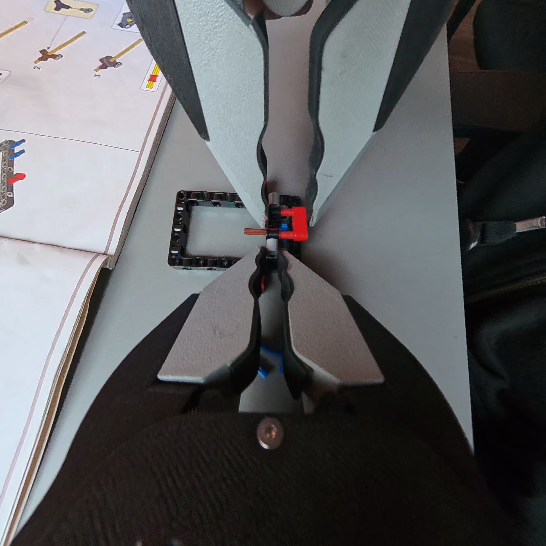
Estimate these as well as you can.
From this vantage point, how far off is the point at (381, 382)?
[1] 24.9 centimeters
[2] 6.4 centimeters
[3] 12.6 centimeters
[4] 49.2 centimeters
2
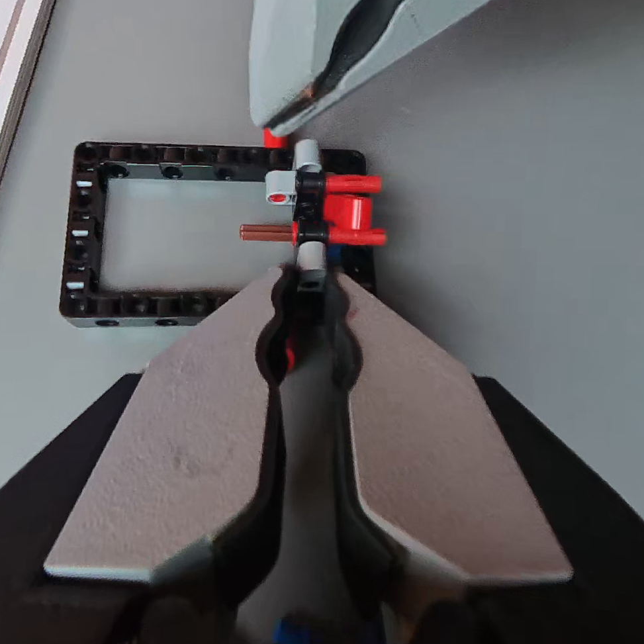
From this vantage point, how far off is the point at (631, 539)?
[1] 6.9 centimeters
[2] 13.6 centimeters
1
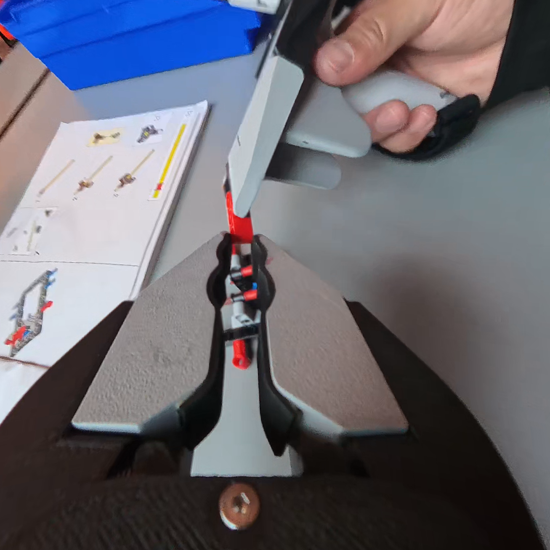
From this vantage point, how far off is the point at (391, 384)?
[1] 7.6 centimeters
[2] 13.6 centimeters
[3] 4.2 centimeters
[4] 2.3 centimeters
1
